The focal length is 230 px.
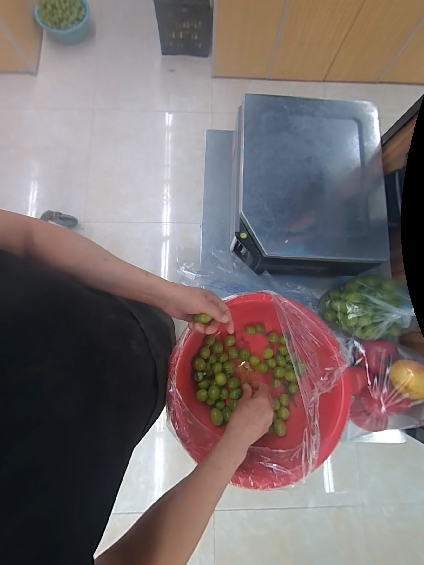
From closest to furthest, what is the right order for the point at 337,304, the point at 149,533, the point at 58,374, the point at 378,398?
the point at 58,374 → the point at 149,533 → the point at 378,398 → the point at 337,304

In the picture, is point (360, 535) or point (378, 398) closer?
point (378, 398)

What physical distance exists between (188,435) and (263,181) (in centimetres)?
50.6

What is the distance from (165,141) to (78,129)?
56.2cm

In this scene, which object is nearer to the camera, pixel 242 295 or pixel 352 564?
pixel 242 295

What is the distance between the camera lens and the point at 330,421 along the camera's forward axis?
44.7 centimetres

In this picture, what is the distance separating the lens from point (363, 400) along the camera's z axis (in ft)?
1.52

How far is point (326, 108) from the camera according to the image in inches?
19.08

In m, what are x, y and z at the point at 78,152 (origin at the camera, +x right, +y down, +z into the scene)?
(-0.877, -0.854, 1.497)

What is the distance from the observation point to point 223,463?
363mm

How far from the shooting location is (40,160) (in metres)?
1.46

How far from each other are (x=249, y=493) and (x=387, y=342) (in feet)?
4.23

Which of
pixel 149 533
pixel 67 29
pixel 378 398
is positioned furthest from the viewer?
pixel 67 29

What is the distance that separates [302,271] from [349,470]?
52.08 inches

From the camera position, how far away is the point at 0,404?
158 mm

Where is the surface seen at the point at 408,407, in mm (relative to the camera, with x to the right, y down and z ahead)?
(368, 235, 427)

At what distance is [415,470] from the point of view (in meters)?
1.20

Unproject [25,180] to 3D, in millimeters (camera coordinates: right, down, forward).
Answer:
(-1137, -625, 1391)

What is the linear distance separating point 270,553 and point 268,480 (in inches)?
49.27

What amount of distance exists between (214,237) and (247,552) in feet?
5.16

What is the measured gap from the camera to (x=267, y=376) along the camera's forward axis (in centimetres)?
52.8

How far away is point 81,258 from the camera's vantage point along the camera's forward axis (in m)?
0.34

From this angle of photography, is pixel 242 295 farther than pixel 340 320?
No
